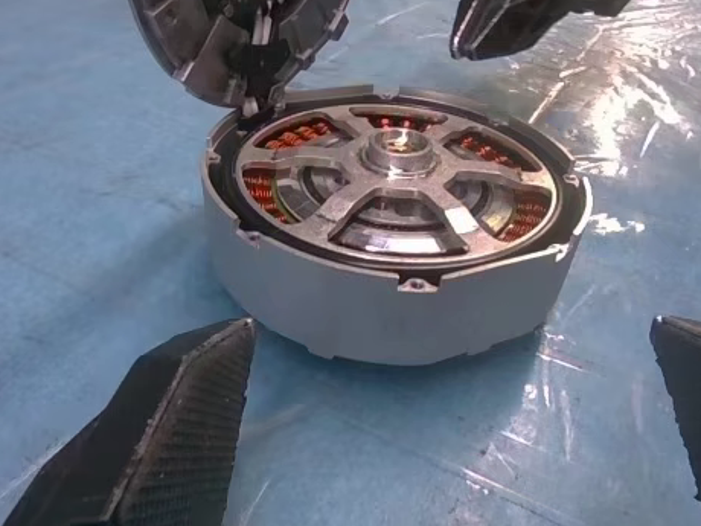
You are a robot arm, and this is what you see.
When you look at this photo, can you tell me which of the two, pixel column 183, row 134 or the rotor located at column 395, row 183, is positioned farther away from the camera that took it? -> pixel column 183, row 134
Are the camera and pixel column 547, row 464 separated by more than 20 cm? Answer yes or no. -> no
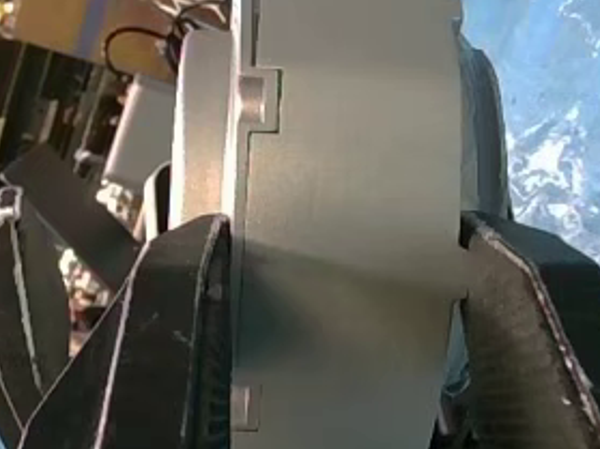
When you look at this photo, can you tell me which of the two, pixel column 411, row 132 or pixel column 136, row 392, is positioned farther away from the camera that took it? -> pixel column 411, row 132
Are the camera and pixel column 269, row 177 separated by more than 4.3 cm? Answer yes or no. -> yes
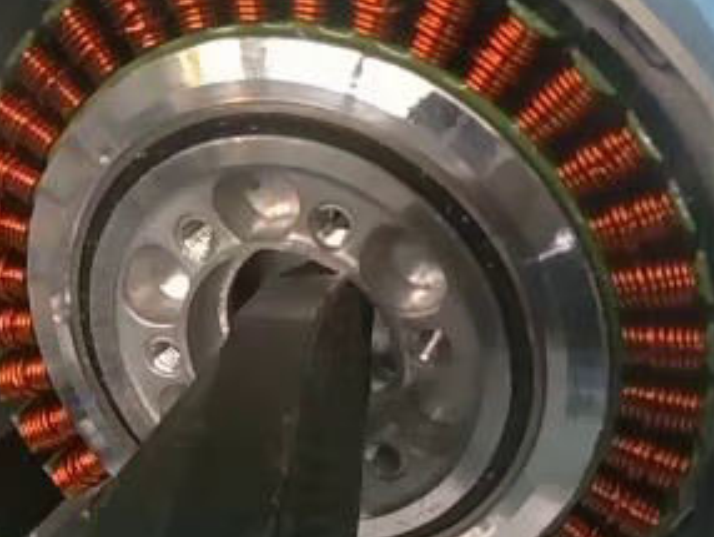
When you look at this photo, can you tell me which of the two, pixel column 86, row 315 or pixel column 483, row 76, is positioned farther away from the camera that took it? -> pixel column 86, row 315
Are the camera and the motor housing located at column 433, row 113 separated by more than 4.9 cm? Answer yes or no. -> yes
